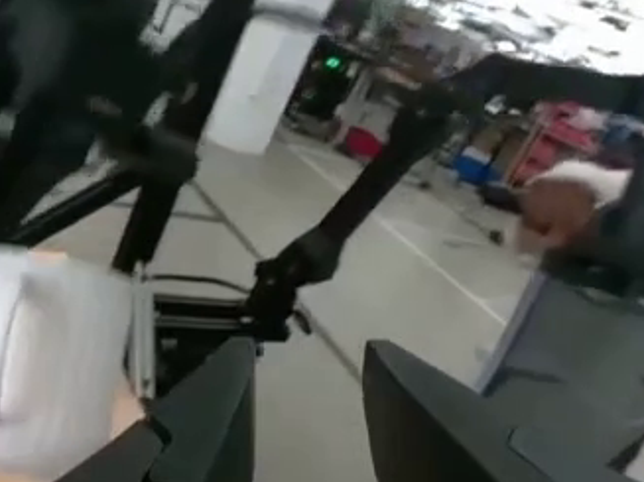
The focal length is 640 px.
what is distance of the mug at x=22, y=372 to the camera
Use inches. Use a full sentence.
The distance from the camera to the mug at x=22, y=372 is 10.3 inches.

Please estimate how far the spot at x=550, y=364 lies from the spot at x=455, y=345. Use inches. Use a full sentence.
A straight line from the spot at x=550, y=364 to the spot at x=455, y=345 would be 97.0 inches long.

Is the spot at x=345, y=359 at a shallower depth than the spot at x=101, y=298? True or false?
False

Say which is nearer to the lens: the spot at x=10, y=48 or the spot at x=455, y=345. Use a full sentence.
Between the spot at x=10, y=48 and the spot at x=455, y=345, the one more in the foreground is the spot at x=10, y=48.

